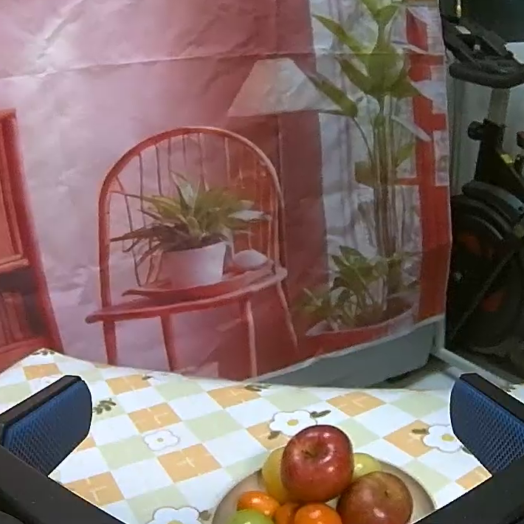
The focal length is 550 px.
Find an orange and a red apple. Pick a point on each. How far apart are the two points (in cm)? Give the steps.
Orange: pixel (315, 514), depth ≈ 39.1 cm
Red apple: pixel (319, 457), depth ≈ 41.4 cm
Offset in the image plane ≈ 4.0 cm
Depth offset = 41.4 - 39.1 = 2.3 cm
Straight-line distance = √(offset in the image plane² + depth offset²) = √(4.0² + 2.3²) = 4.6 cm
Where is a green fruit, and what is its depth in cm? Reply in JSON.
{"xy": [245, 518], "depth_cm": 41.3}
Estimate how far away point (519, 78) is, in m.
1.035
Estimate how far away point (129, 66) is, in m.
1.004
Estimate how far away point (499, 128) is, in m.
1.352
